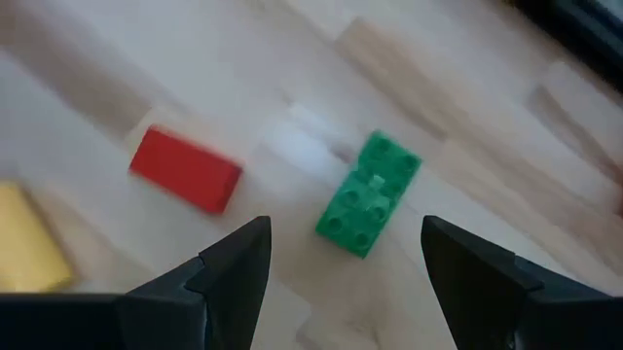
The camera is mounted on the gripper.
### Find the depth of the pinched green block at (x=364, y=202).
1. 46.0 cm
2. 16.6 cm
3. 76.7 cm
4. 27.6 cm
2. 16.6 cm

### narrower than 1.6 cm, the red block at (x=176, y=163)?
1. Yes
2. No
2. No

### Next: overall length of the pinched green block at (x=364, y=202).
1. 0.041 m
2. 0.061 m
2. 0.061 m

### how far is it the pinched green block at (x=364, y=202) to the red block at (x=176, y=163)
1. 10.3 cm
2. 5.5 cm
1. 10.3 cm

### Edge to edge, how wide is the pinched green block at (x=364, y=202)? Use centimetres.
3.0 cm

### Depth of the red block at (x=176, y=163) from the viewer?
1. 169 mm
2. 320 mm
1. 169 mm

